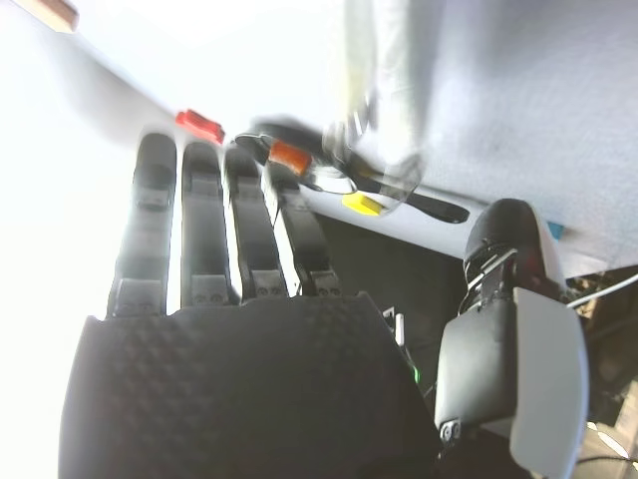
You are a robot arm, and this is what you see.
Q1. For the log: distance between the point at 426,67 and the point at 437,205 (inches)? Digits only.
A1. 7.9

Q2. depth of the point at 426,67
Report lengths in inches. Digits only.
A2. 6.9

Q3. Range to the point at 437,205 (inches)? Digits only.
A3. 14.0

